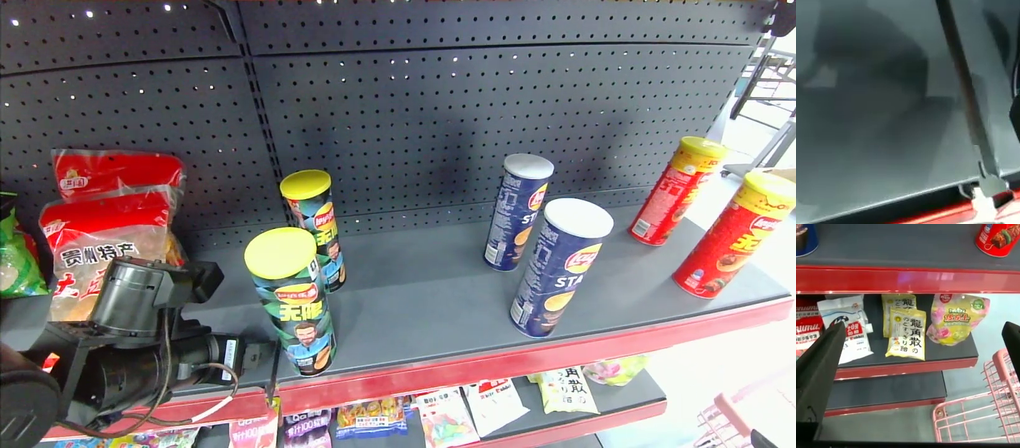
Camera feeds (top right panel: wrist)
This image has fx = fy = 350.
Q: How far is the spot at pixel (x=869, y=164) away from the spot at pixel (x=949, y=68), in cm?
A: 5.7 cm
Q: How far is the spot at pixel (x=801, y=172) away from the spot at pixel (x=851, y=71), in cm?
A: 5.0 cm
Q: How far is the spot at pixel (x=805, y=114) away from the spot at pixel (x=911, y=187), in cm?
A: 5.8 cm
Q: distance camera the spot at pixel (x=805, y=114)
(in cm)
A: 15.1 cm
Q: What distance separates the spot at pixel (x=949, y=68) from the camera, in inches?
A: 6.5 in
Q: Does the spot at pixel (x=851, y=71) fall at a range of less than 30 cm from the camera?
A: Yes
